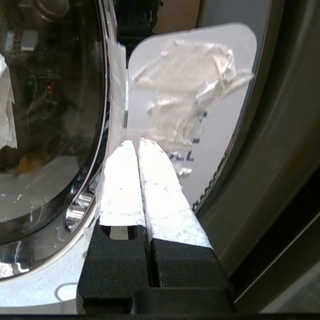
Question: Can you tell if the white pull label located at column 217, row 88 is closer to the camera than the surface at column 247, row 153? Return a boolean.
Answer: True

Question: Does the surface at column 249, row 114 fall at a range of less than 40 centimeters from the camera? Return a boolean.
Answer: True

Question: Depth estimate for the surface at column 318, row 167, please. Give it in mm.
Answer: 228 millimeters.

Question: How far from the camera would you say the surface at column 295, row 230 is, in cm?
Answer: 25.9 centimeters.

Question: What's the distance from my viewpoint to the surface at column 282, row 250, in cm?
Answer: 27.6 centimeters.

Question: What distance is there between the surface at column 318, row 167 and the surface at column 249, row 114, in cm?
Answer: 8.6 centimeters.

